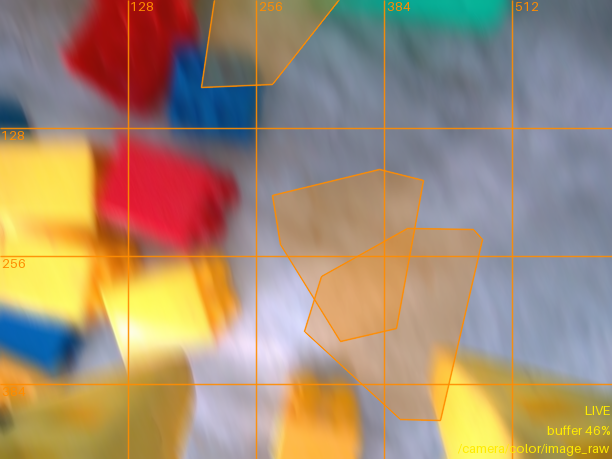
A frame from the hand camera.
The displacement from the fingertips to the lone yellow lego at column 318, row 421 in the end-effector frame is 0 inches right, 2 inches down and 1 inch forward.
